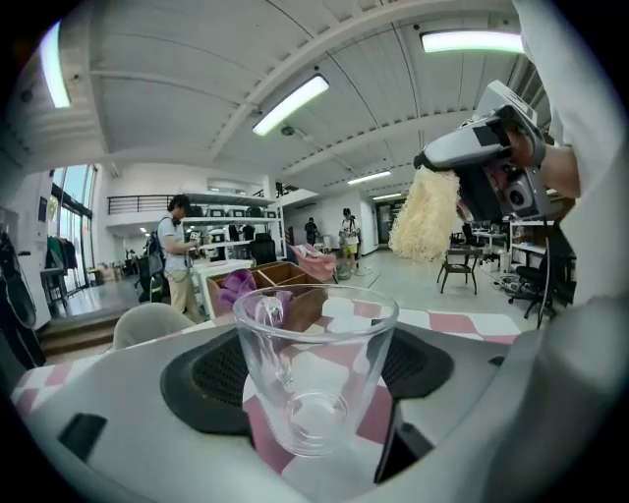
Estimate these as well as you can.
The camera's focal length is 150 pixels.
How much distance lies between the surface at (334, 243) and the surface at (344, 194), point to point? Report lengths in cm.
190.1 cm
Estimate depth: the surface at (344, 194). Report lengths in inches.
209.5 in
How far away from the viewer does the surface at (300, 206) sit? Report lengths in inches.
224.9 in
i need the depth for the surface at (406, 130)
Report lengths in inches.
74.9 in
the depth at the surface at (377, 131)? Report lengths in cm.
214.8 cm
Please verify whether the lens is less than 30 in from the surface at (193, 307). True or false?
false
